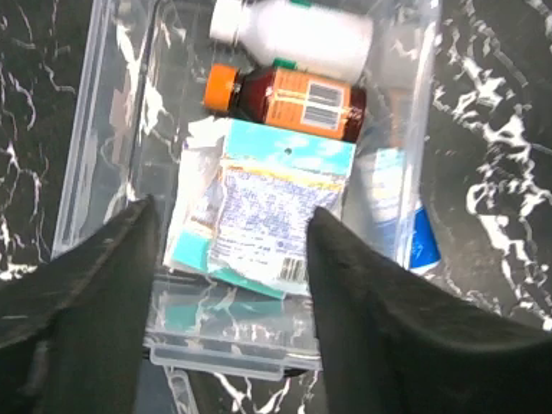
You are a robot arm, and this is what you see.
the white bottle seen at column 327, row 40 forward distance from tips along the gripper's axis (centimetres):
19.1
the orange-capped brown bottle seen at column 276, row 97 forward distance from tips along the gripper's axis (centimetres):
16.1
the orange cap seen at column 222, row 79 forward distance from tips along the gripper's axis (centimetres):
17.7
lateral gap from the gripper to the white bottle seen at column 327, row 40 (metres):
0.057 to the right
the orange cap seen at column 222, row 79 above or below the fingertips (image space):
above
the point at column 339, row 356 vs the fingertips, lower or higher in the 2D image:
lower
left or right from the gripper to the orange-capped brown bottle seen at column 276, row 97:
right
